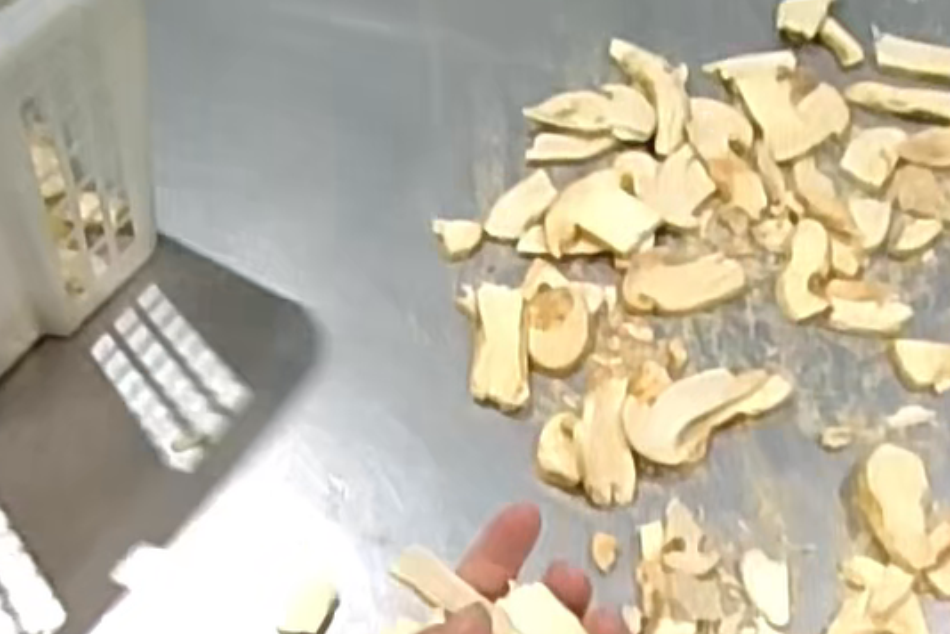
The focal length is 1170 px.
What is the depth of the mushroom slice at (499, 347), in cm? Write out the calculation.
Edges: (500, 284), (500, 410)
Real size: about 5.0 cm
Size in the image = 410 - 284 = 126 px
Depth = focal length * real size / size in the image = 1170 * 5.0 / 126 = 46.4 cm
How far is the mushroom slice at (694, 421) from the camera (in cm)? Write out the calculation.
Edges: (629, 444), (790, 382)
Real size: about 6.7 cm
Size in the image = sqrt((790 - 629)^2 + (444 - 382)^2) = 173 px
Depth = focal length * real size / size in the image = 1170 * 6.7 / 173 = 45.3 cm
